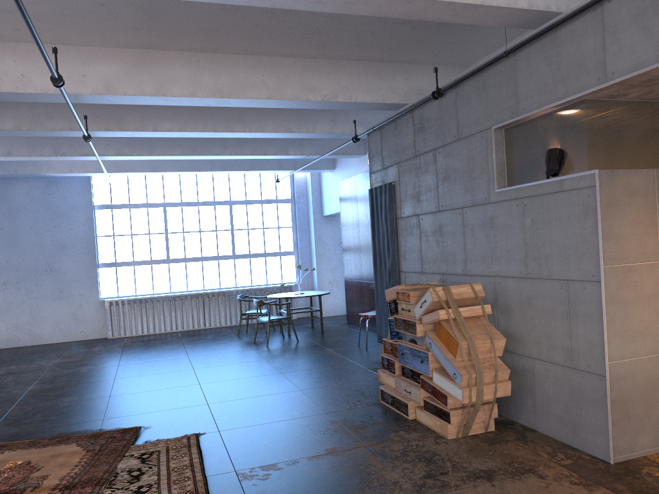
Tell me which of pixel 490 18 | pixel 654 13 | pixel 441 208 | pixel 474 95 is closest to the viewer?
pixel 654 13

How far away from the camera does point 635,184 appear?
423cm

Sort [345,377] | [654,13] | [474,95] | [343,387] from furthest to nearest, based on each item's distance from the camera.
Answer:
1. [345,377]
2. [343,387]
3. [474,95]
4. [654,13]

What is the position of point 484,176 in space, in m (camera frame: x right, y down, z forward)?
(1.25, -0.79, 5.46)

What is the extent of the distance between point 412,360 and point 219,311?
8783mm

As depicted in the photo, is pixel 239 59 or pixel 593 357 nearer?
pixel 593 357

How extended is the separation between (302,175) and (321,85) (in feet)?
24.8

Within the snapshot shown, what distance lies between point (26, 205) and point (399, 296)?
10.2 metres

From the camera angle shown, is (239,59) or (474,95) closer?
(474,95)

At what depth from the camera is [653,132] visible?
4.55 m

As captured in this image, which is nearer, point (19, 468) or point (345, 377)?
point (19, 468)

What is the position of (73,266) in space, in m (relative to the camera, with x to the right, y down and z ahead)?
(-6.19, 0.16, 12.59)

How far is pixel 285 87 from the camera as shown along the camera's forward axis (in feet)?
21.9

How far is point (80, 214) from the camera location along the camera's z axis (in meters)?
12.6

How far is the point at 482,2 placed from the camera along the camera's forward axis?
4.31m

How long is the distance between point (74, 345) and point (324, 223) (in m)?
6.18

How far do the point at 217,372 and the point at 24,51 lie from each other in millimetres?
4711

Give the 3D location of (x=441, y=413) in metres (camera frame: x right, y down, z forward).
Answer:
(0.77, 1.35, 4.99)

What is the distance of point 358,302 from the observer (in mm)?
12012

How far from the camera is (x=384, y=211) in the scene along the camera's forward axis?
7.66 meters

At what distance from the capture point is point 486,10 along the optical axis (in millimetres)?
4431

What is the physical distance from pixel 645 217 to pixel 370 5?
2.59m

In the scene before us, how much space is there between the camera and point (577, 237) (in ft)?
14.2
